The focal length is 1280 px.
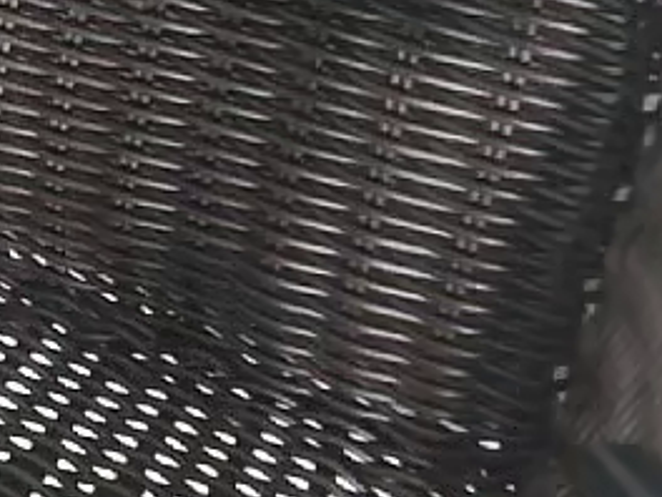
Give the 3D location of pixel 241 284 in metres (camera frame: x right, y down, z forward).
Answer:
(-0.022, 0.009, 0.316)

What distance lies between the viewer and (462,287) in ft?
0.979

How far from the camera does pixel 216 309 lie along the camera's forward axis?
320mm

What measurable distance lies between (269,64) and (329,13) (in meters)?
0.019

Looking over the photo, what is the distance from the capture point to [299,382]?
12.49 inches

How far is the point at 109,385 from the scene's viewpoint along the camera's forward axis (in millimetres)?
322

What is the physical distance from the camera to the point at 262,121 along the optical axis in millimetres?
306

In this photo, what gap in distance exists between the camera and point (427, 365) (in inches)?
12.02

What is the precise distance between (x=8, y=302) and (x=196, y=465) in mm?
73

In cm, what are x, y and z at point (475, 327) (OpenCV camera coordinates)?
(3.3, 1.8, 30.0)

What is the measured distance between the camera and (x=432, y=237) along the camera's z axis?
299 mm

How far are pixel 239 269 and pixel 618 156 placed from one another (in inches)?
3.70

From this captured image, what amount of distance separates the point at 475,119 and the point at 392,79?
0.021m

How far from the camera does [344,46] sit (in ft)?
0.971

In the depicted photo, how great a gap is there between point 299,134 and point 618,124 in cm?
7.2

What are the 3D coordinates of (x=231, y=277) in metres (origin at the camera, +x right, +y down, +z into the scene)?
(-0.024, 0.007, 0.316)

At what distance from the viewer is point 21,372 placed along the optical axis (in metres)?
0.320

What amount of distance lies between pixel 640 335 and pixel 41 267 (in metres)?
0.166
